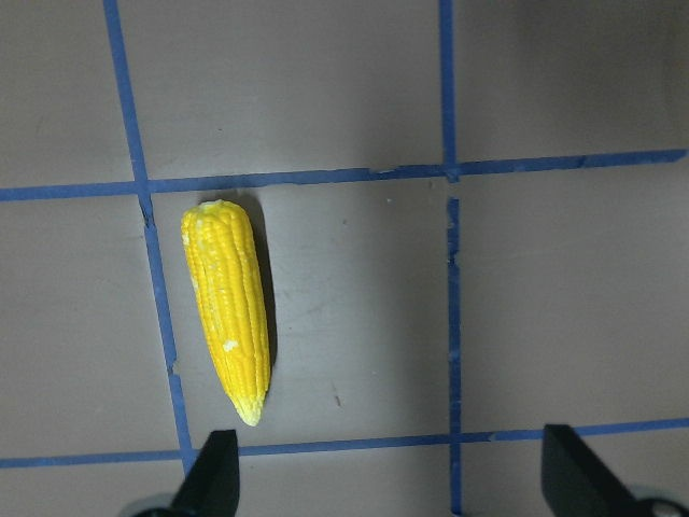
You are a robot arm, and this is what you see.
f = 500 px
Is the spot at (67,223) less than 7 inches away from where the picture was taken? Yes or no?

No

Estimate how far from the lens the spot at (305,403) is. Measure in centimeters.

Roughly 40.8 centimeters

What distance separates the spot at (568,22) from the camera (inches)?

Roughly 13.1 inches

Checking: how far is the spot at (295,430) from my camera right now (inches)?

Roughly 16.3 inches

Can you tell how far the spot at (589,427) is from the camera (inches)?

Roughly 16.7 inches

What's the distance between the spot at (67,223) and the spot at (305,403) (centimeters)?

Roughly 22.6 centimeters

